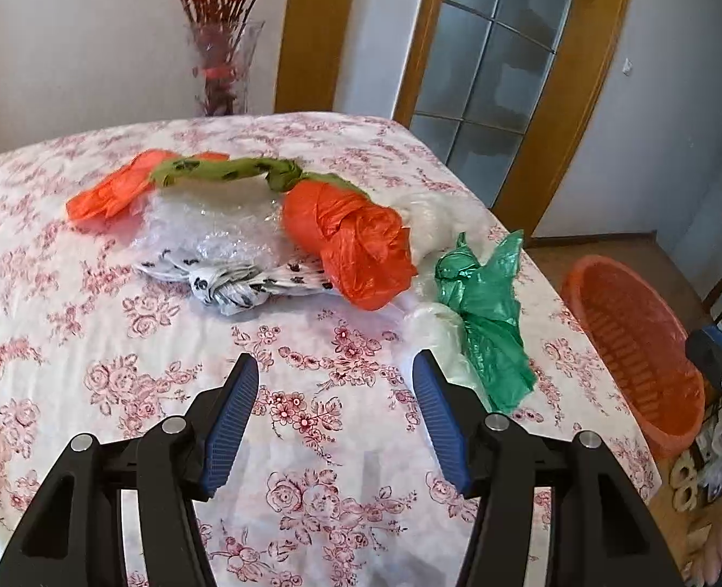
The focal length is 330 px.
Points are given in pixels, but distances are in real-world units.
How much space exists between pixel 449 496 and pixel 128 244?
0.27m

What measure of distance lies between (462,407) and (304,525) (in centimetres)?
9.6

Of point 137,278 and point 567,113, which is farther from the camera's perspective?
point 567,113

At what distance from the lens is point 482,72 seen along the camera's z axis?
1.17 meters

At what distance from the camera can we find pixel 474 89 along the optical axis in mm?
1223

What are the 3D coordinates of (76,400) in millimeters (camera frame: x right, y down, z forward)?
(-151, 61, 124)

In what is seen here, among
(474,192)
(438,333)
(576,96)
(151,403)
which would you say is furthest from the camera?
(474,192)

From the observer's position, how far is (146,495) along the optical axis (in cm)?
4.9

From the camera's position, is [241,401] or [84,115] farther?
[84,115]

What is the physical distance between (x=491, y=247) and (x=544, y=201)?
1.50 meters

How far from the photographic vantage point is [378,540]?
12.4 cm

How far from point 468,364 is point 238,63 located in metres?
0.54

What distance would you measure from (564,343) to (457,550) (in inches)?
7.24

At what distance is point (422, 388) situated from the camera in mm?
111

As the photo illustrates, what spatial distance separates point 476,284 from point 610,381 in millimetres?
172

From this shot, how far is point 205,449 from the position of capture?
6.9 centimetres

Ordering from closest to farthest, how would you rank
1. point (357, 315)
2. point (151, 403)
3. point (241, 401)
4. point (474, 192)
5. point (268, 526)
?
point (241, 401)
point (268, 526)
point (151, 403)
point (357, 315)
point (474, 192)

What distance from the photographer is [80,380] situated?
132mm

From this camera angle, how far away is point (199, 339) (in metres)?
0.17

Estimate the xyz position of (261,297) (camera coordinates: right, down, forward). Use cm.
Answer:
(-5.9, 0.3, 19.2)

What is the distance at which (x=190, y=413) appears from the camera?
80 mm

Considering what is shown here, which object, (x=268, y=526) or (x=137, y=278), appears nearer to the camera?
(x=268, y=526)

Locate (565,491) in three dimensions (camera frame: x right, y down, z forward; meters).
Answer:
(0.052, 0.050, 0.061)
